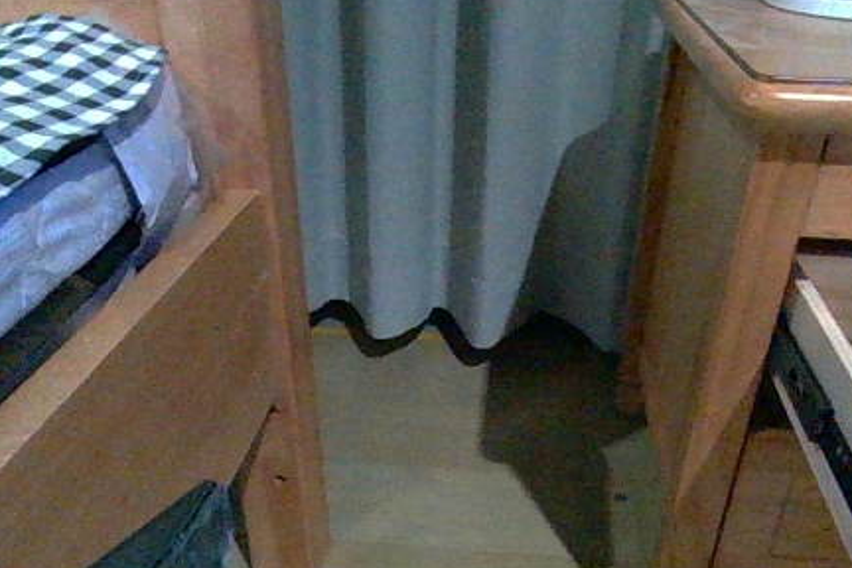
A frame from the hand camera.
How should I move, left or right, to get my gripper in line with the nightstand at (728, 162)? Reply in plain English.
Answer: In the photo, the nightstand at (728, 162) is found to the right of the gripper.
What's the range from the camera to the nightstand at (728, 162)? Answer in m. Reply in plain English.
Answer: From the look of it, the nightstand at (728, 162) is 0.492 m from the camera.
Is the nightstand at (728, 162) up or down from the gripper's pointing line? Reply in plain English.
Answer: For pointing at the nightstand at (728, 162), the required vertical shift in the end effector's frame is down.
